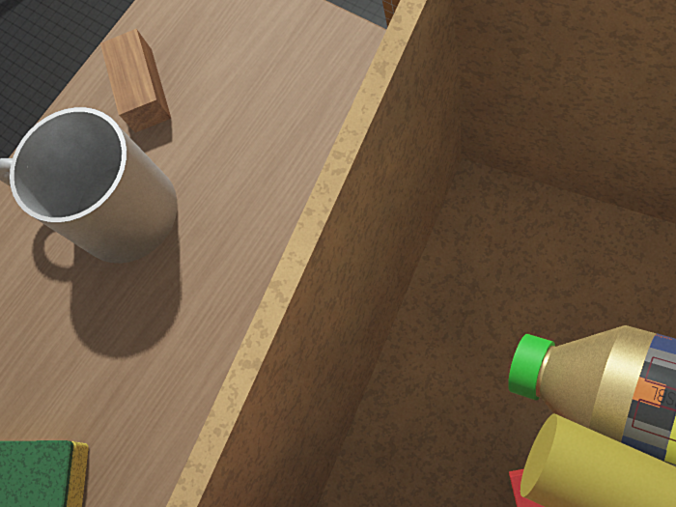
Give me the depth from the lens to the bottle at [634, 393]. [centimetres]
31.4 cm.

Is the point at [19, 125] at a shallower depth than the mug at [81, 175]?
No.

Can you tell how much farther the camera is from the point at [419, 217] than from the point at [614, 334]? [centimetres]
13.6 cm.

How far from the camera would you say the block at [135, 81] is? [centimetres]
58.0 cm.

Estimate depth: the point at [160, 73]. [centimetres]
61.4 cm.

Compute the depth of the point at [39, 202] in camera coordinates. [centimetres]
52.6 cm.

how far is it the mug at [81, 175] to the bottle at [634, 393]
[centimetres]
43.2 cm.

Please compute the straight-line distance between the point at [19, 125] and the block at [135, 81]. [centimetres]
97.4 cm.

